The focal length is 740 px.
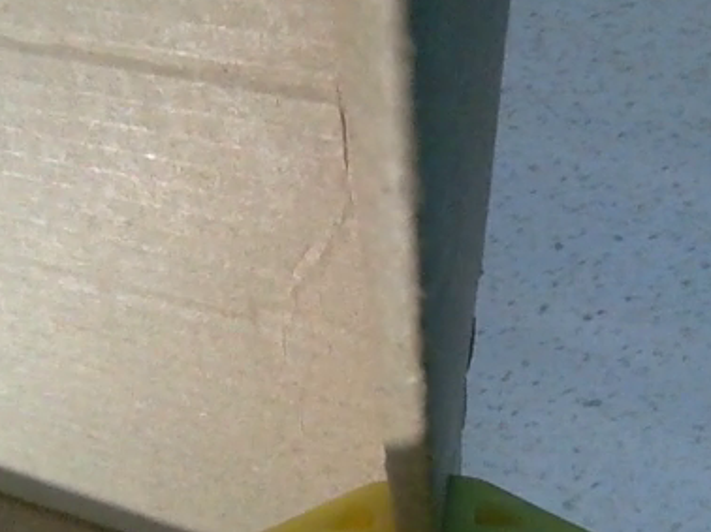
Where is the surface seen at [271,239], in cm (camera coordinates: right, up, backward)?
(-1.2, 0.4, -10.8)

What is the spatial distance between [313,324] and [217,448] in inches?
1.44

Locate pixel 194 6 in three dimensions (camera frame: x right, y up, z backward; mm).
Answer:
(-20, 32, -92)

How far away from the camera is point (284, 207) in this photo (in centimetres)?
10.4

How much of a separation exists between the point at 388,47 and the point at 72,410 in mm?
118

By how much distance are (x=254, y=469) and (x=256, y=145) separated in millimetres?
62

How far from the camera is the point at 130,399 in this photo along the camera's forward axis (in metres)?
0.14

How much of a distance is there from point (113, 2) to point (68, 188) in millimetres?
32

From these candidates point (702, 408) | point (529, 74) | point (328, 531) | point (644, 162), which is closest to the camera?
point (328, 531)

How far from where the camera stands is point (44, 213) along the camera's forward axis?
0.12m

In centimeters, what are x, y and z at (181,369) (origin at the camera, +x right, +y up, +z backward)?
(-2.9, -1.8, -12.8)

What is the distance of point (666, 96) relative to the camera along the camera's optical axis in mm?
359

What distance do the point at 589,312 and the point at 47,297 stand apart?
25.4 cm

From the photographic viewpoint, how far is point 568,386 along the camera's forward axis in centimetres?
31.8

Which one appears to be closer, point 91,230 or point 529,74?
point 91,230

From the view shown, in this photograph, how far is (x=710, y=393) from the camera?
0.31 meters

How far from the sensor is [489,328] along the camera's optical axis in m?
0.33

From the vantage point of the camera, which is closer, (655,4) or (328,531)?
(328,531)

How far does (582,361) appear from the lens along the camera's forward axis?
1.053ft

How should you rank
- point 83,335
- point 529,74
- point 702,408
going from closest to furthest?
1. point 83,335
2. point 702,408
3. point 529,74

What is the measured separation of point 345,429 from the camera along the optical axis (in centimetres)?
12.2

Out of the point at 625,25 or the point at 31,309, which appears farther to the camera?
the point at 625,25

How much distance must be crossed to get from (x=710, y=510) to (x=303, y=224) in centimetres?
26.5
